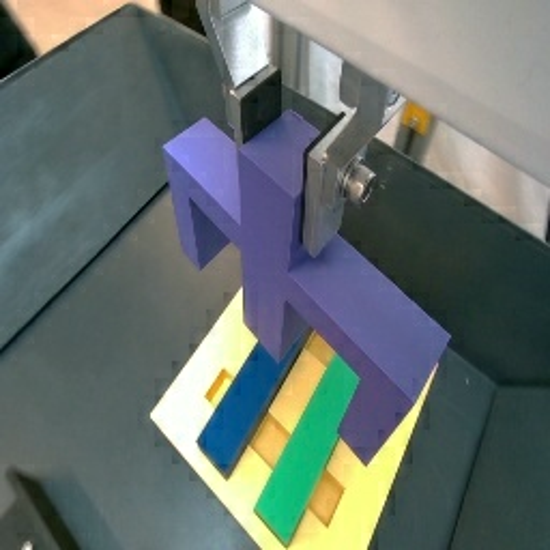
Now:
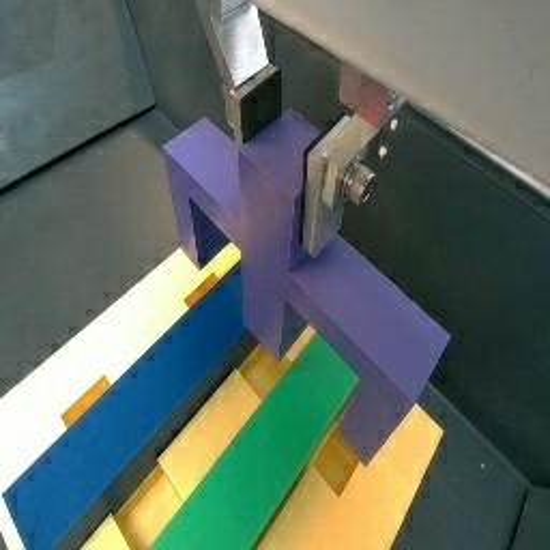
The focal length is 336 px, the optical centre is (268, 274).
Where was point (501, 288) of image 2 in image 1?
[468, 265]
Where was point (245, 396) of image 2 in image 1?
[311, 365]
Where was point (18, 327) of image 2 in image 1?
[140, 349]
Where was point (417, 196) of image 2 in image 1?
[408, 211]
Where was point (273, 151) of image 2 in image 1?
moved
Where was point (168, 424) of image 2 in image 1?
[272, 390]
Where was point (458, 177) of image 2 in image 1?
[434, 198]
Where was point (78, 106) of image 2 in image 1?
[140, 171]
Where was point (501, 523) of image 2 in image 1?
[479, 413]
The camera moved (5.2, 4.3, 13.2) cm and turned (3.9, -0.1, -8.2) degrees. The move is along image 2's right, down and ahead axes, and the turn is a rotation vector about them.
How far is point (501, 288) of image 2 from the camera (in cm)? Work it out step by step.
Match in image 1: (468, 265)
Lens distortion: small
With the camera's turn undone = (468, 265) rotated by (-3.9, 0.1, 8.2) degrees = (467, 317)
Disparity in x = 467 - 501 = -34 px
Pixels from centre = 467 - 268 = 199 px
Depth = (focal length * move right - pixels from centre * move ahead) / disparity = (336 * 5.2 - 199 * 13.2) / (-34) = (1747.2 - 2626.8) / (-34) = -879.6 / (-34) = 25.9 cm
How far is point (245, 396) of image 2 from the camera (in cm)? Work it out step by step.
Match in image 1: (311, 365)
Lens distortion: small, but non-square pixels can throw off triangulation
Depth by eye ≈ 23.9 cm
